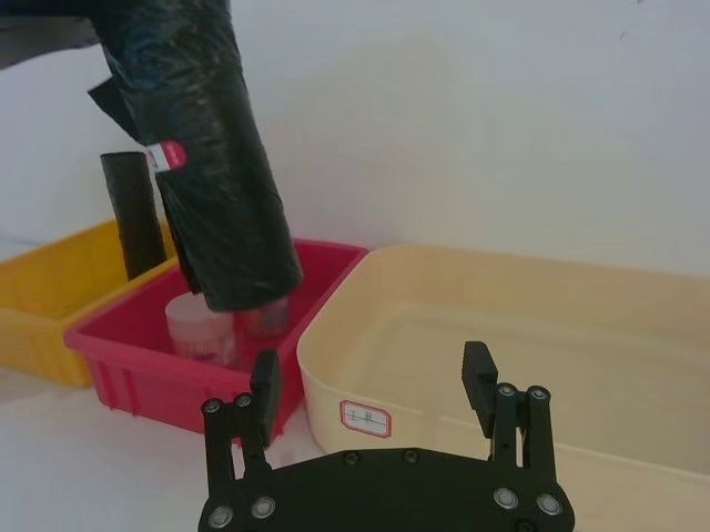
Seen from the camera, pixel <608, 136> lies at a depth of 37.9 centimeters.
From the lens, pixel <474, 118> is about 40.6 centimeters away.
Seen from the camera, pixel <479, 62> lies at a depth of 38.5 centimeters.
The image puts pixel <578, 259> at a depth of 42.9 centimeters.
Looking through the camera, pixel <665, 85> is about 35.2 centimeters away.
